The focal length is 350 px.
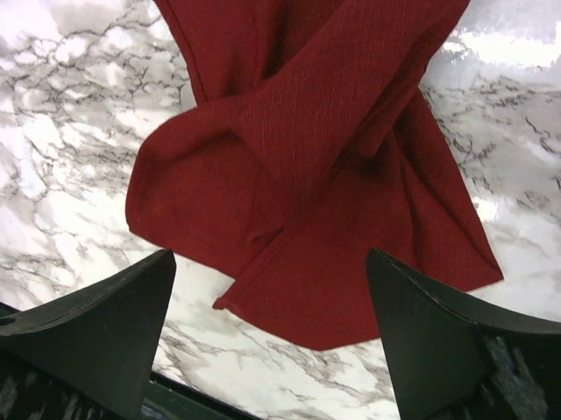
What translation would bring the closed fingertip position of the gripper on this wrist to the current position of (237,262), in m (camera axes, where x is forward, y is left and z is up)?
(0.105, 0.027, -0.018)

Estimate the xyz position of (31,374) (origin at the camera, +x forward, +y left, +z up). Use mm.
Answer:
(65, 48, -31)

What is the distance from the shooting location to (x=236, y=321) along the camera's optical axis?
1.031ft

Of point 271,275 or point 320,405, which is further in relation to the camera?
point 320,405

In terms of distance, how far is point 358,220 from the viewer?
0.725ft

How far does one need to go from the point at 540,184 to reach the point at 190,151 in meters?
0.206

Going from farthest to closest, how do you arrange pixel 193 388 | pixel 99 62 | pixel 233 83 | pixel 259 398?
pixel 193 388 → pixel 259 398 → pixel 99 62 → pixel 233 83

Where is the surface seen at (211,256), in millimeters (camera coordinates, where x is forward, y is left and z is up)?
(258, 53, -34)

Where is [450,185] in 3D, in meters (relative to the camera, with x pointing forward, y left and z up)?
(0.196, -0.096, 0.015)

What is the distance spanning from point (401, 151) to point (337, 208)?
0.056 meters

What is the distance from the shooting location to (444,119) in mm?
192

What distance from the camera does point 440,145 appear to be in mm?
189

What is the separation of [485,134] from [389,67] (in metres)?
0.084

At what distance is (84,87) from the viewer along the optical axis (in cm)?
26.2

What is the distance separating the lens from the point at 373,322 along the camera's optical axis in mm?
251

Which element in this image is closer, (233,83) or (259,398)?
(233,83)

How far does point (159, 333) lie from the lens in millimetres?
132

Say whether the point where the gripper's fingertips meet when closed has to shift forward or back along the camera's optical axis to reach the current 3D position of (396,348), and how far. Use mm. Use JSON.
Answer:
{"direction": "back", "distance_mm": 37}

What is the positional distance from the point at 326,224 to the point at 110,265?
231 mm

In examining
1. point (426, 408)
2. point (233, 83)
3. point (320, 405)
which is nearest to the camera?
point (426, 408)

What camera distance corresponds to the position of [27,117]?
29.4 centimetres

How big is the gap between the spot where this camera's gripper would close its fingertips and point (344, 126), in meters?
0.066

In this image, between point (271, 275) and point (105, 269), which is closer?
point (271, 275)

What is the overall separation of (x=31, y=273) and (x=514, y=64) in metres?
0.486

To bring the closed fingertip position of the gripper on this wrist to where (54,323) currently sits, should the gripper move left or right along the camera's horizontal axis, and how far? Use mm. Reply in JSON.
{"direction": "left", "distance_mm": 44}

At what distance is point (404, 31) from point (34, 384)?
0.162 metres

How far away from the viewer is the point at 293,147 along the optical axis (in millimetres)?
158
